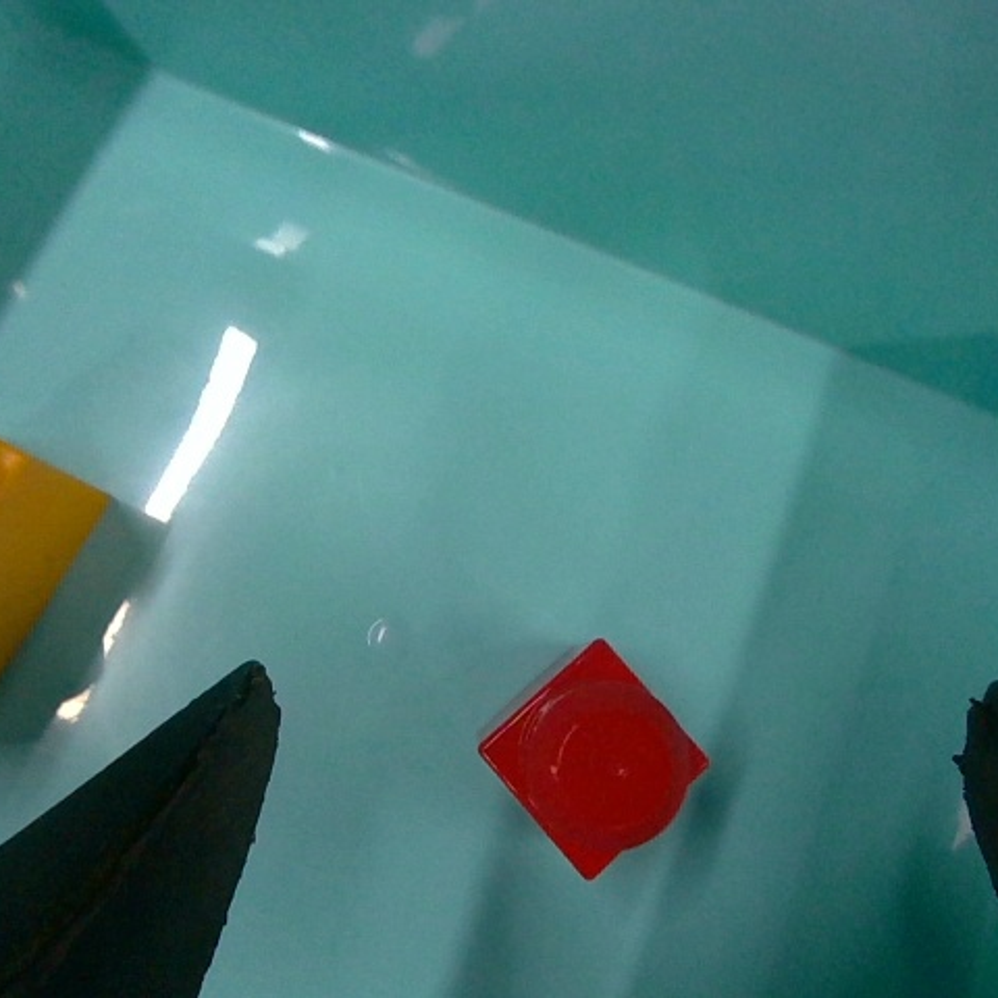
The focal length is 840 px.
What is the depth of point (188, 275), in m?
0.197
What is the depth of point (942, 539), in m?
0.198
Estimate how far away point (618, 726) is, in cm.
13.1
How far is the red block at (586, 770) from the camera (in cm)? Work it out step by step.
Real size ≈ 2.7 cm
Endpoints: (532, 816), (664, 705)
Size in pixels = √((664 − 532)² + (816 − 705)²) = 172 px
Depth = focal length × real size / size in pixels = 840 × 2.7 / 172 = 13.2 cm
